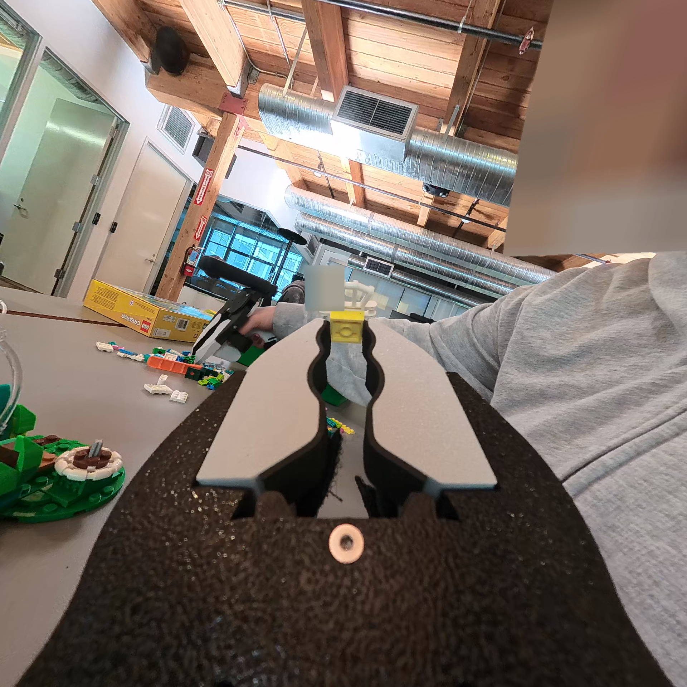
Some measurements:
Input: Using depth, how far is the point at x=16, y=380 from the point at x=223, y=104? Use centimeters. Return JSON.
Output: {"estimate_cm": 453}
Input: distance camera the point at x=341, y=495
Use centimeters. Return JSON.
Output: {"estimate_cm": 26}
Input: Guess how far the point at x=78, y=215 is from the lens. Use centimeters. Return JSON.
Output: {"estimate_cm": 361}
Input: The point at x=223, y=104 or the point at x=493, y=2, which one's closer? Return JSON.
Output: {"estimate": "point at x=493, y=2"}
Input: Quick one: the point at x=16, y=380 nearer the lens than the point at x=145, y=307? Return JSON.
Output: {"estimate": true}
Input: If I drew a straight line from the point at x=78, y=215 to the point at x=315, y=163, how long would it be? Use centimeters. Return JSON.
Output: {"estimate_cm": 344}
